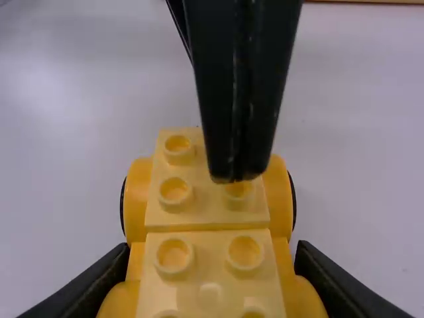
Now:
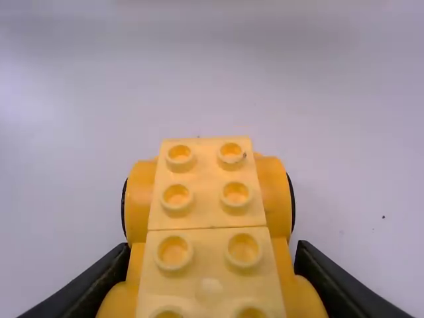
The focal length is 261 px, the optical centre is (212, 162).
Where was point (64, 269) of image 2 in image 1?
hidden
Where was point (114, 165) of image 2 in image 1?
hidden
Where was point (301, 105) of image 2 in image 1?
[353, 124]
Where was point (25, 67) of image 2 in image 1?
[73, 66]
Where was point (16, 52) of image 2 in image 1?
[66, 50]
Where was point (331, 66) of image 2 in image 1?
[384, 84]
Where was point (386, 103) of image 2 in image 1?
out of view
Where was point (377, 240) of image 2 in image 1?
out of view
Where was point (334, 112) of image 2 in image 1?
[390, 135]
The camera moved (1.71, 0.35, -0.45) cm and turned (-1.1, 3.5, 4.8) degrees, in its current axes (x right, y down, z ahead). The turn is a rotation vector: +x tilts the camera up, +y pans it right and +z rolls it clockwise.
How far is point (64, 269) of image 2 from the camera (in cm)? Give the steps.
Match in image 1: hidden, so can't triangulate
Estimated depth ≈ 9.9 cm
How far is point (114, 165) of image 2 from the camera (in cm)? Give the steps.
Match in image 1: hidden, so can't triangulate
Estimated depth ≈ 13.3 cm
